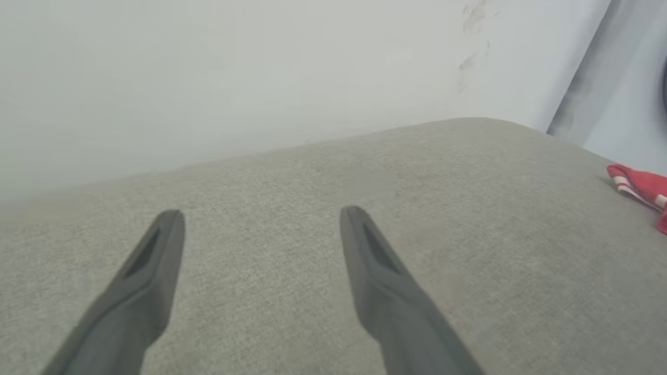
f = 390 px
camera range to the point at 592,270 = 0.27 meters
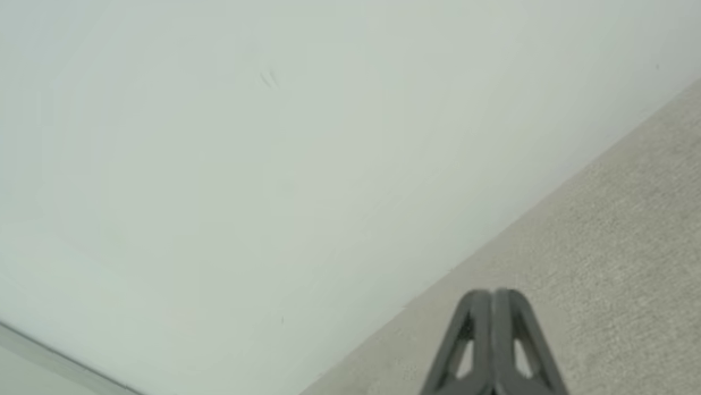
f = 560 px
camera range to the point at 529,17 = 0.57 meters
